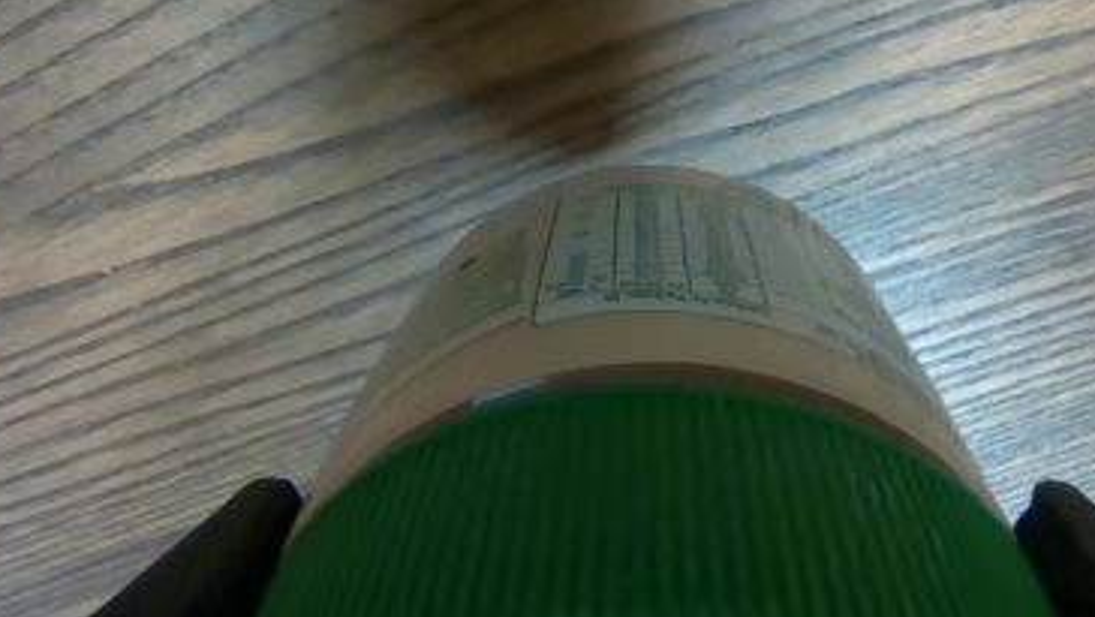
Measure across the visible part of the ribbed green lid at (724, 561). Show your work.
Physical size ~ 5.4 cm
Endpoints: (284, 561), (1021, 561)
Apparent size = 1021 - 284 = 737 px
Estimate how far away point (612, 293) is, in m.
0.08
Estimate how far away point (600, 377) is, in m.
0.07
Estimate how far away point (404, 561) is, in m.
0.06
